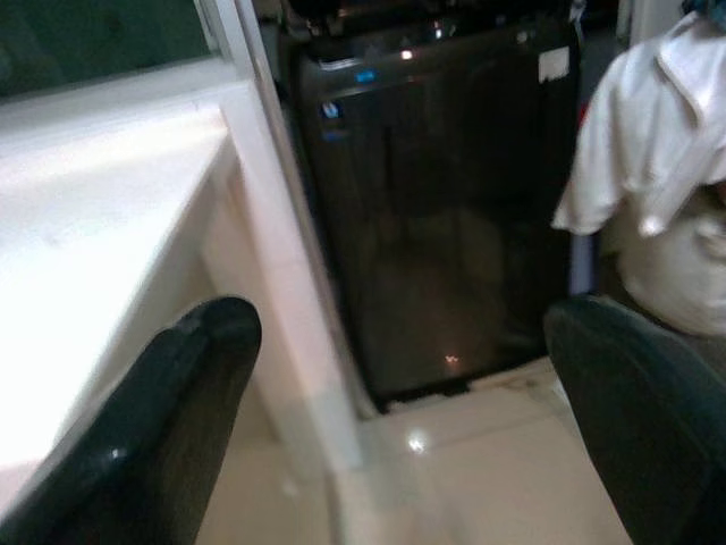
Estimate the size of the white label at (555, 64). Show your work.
Physical span ≈ 5.3 cm
Opposite edges: (539, 64), (568, 64)
Apparent span = 568 − 539 = 29 px
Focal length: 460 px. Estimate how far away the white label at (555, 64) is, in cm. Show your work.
Distance from the camera = focal length × physical span ÷ apparent span = 460 × 5.3 ÷ 29 = 84.1 cm
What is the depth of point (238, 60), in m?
0.638
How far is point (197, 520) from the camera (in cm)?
7.2
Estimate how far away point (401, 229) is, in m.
0.917
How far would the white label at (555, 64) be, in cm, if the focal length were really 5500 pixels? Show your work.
Distance from the camera = focal length × physical span ÷ apparent span = 5500 × 5.3 ÷ 29 = 1005.2 cm
